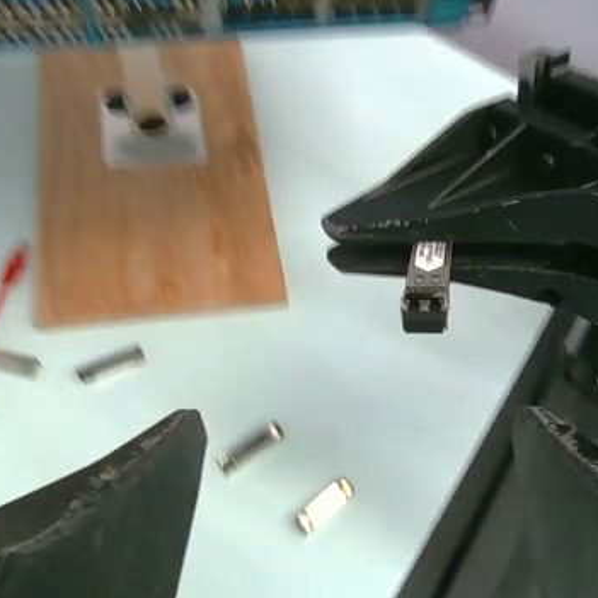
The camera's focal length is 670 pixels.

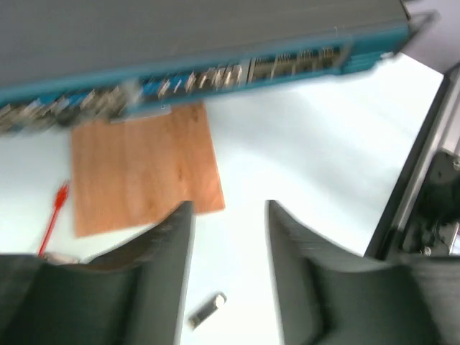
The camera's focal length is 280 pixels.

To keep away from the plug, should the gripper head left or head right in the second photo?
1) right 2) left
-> 1
